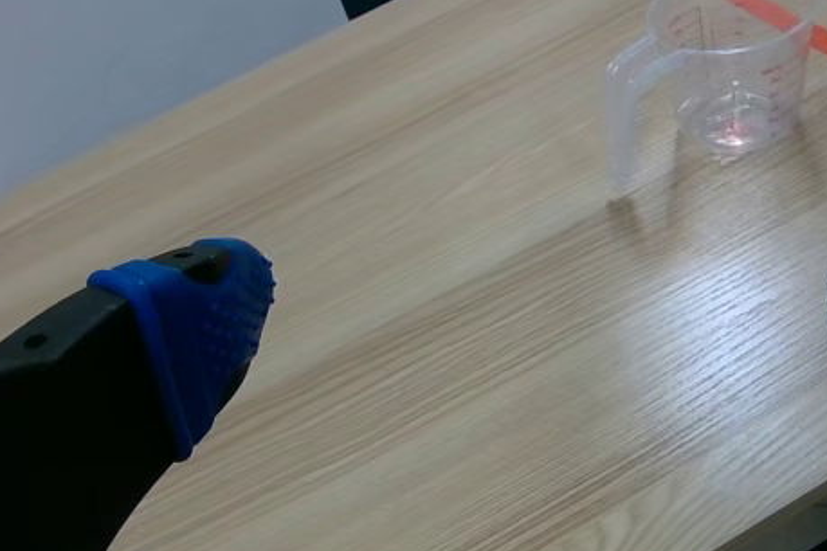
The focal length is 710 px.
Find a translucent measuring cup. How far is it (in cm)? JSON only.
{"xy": [708, 36], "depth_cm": 44.1}
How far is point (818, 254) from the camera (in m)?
0.364
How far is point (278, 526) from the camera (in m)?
0.345
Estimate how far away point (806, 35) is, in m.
0.372
